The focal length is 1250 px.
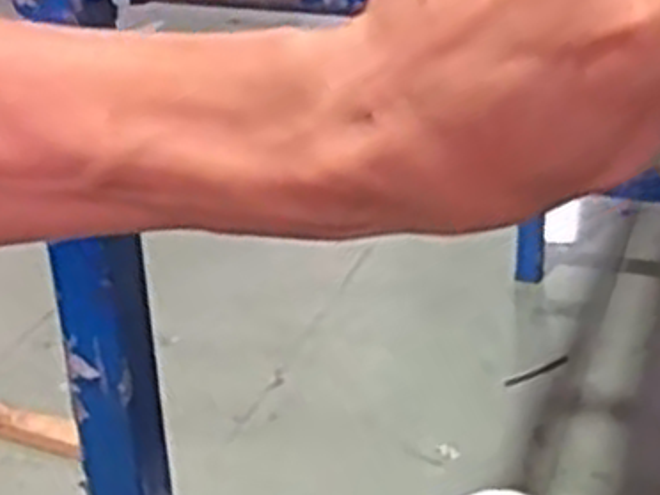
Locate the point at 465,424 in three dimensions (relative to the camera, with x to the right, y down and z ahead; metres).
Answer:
(0.188, 0.247, 1.732)

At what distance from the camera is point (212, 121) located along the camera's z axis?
1.121ft

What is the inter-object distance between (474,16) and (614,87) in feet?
0.128

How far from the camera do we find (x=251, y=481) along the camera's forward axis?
1.631 metres

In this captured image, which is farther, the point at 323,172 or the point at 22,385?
the point at 22,385

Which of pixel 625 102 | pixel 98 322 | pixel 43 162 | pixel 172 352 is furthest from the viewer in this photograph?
pixel 172 352

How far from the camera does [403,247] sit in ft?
6.608

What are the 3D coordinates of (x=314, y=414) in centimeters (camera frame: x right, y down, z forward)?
(-2.1, 23.7, 176.9)

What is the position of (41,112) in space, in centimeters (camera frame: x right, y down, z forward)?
(-7.6, -3.5, 33.4)

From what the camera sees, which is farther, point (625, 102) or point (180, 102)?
point (180, 102)

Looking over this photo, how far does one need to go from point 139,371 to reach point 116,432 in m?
0.043

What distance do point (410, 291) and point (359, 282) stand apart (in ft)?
0.291

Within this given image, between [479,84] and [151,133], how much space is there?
0.089m

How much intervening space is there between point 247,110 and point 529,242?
1737mm

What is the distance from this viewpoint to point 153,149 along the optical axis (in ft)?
1.102

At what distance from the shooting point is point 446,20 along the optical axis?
0.318 metres

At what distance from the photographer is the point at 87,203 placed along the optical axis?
34.7 centimetres

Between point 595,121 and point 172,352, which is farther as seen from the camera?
point 172,352

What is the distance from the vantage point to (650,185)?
188.4 centimetres

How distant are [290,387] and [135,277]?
1.138 meters

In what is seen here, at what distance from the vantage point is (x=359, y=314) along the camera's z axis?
6.307ft

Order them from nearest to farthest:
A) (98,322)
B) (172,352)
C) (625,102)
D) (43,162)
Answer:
(625,102)
(43,162)
(98,322)
(172,352)

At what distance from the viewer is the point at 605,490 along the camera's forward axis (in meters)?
1.510
